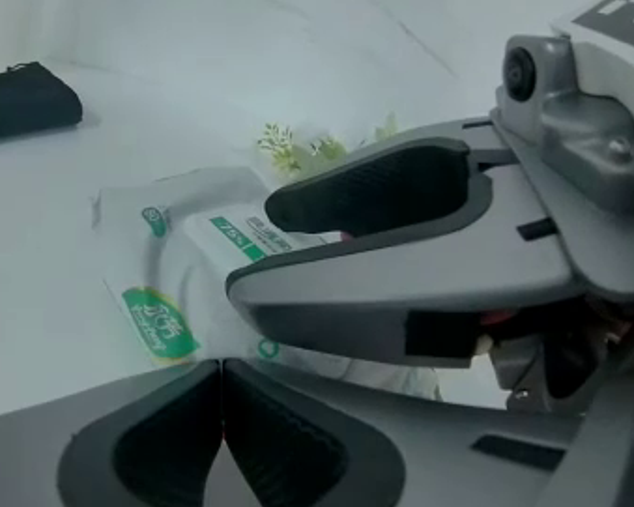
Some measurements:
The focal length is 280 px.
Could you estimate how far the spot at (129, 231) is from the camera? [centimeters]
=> approximately 10.5 centimetres
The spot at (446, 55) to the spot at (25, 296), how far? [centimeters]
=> approximately 91.0 centimetres
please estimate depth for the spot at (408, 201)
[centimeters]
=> approximately 13.7 centimetres
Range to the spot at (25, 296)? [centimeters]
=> approximately 8.0 centimetres
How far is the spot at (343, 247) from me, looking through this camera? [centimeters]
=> approximately 8.4 centimetres
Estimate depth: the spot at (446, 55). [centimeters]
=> approximately 64.7 centimetres
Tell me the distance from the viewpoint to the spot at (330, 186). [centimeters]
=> approximately 14.0 centimetres
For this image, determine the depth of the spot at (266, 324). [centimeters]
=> approximately 8.7 centimetres
